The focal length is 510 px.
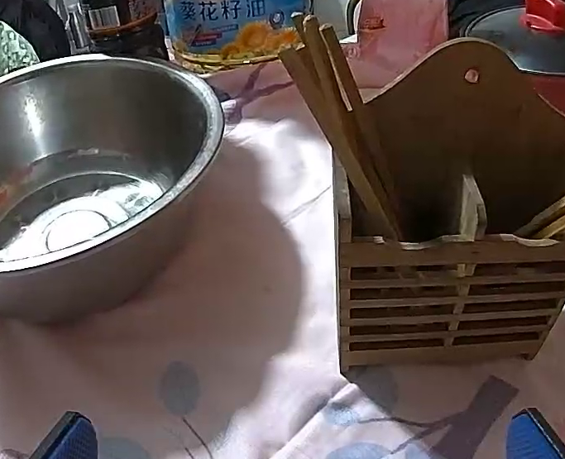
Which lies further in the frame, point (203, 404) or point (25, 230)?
point (25, 230)

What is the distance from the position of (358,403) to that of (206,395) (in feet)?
0.33

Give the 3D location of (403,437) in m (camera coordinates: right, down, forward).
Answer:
(0.074, 0.128, 0.290)

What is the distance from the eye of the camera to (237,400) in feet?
1.04

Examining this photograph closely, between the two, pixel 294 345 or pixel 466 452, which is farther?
pixel 294 345

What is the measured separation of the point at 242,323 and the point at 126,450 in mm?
122

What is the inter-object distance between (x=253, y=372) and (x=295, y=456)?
67mm

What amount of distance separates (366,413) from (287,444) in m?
0.05

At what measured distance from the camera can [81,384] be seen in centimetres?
32.7

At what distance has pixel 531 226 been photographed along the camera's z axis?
0.864 feet

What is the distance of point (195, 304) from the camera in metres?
0.38

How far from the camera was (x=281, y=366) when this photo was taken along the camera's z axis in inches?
13.11

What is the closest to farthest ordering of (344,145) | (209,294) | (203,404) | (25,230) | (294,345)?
(344,145) → (203,404) → (294,345) → (209,294) → (25,230)

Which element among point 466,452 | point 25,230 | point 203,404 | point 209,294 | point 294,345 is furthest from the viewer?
point 25,230

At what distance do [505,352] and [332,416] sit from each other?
0.12m

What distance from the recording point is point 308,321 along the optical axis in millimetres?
359

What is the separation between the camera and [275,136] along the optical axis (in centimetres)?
52.5

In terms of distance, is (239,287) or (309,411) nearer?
(309,411)

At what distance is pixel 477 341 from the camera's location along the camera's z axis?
304 millimetres

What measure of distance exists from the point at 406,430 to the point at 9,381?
0.28 m

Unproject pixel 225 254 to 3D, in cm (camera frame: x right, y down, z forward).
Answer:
(-4.6, 2.0, 41.0)

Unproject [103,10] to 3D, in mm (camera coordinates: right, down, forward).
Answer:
(-169, -209, 429)

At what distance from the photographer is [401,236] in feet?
0.87
